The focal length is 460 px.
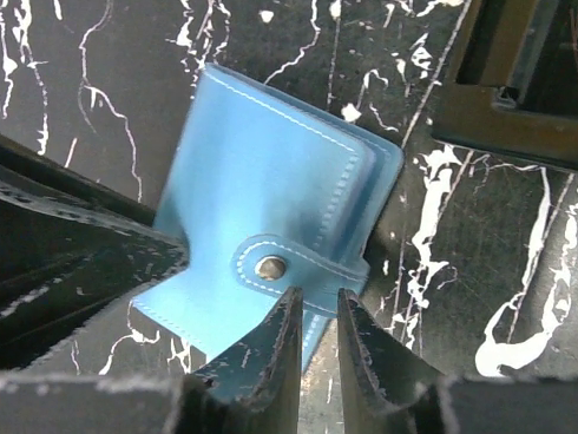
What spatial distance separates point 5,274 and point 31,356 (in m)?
0.027

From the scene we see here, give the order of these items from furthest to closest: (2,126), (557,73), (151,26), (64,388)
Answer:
(2,126)
(151,26)
(557,73)
(64,388)

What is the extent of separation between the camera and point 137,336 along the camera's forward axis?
218mm

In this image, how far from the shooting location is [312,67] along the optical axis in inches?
6.72

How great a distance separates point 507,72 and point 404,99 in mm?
54

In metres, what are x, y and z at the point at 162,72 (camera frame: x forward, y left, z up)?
(0.197, 0.051, 0.059)

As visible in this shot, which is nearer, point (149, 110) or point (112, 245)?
point (112, 245)

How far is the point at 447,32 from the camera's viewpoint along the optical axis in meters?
0.150

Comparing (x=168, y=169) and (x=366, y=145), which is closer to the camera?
(x=366, y=145)

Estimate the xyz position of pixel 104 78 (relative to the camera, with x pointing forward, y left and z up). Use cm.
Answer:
(20.9, 7.9, 6.0)

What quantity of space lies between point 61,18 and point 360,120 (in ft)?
0.474

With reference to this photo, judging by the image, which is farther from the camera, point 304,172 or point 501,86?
point 304,172

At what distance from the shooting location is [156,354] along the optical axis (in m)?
0.215

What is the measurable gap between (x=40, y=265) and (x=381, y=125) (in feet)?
0.389

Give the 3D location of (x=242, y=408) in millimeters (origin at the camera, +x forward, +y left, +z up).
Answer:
(42, 4, -18)

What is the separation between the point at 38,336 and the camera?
14.9cm

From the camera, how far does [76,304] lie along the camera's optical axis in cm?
15.7

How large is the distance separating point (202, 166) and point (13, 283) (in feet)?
0.230

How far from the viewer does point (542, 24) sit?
103 millimetres

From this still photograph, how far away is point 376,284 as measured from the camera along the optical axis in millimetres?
169

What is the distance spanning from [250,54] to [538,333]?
5.68 inches

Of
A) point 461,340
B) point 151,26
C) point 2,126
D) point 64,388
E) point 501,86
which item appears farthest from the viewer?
point 2,126

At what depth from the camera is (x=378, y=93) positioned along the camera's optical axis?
0.531 ft
